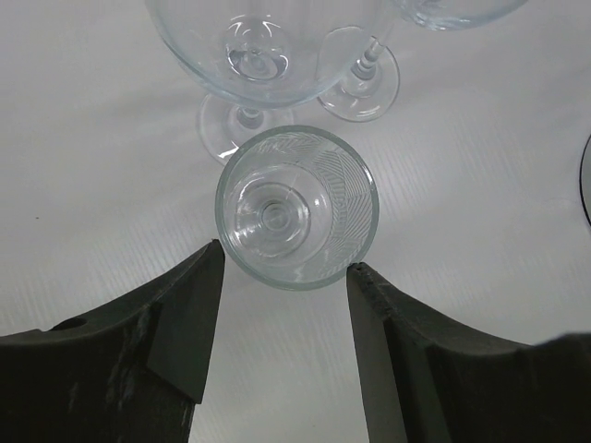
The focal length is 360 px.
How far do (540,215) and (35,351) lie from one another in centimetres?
34.2

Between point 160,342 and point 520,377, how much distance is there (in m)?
0.08

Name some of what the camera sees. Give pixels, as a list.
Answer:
- small patterned wine glass [297, 205]

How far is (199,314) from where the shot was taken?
4.77 inches

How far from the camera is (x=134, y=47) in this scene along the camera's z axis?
247mm

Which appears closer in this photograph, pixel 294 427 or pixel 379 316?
pixel 379 316

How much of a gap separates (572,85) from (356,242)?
11.44 inches

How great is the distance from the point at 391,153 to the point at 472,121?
7.7cm

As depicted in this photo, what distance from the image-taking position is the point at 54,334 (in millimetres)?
70

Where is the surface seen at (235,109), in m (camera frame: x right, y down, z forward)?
(-0.043, -0.082, 0.253)

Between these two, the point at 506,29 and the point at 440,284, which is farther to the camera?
the point at 506,29

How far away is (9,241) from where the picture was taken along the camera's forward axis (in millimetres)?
228

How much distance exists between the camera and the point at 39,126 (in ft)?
0.77

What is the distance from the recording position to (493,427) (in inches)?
1.94

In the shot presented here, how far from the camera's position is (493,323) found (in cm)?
28.3

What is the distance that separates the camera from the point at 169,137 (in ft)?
0.81

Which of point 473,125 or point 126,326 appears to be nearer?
point 126,326

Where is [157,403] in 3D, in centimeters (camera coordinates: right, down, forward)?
(-3.5, 4.4, 8.9)
